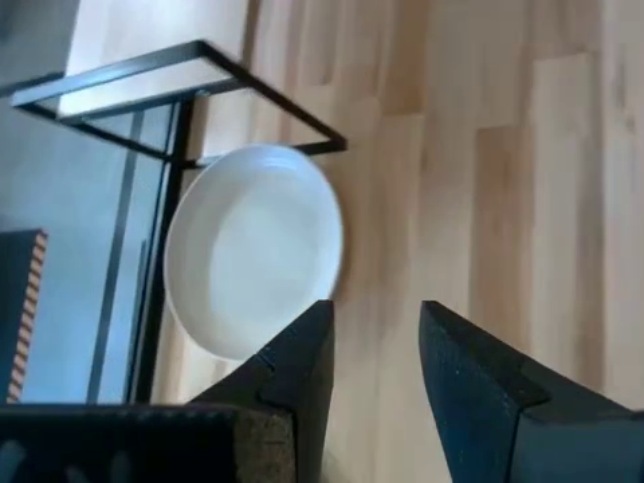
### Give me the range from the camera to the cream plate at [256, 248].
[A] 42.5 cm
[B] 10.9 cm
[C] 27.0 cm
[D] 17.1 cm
A

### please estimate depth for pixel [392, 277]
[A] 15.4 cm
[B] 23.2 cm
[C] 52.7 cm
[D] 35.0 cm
D

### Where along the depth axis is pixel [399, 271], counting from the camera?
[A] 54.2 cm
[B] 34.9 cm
B

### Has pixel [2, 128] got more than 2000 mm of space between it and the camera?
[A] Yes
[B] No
A

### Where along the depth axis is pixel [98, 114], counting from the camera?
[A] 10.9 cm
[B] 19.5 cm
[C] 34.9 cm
C

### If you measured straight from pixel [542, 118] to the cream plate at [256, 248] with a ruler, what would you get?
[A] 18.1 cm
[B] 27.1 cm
B

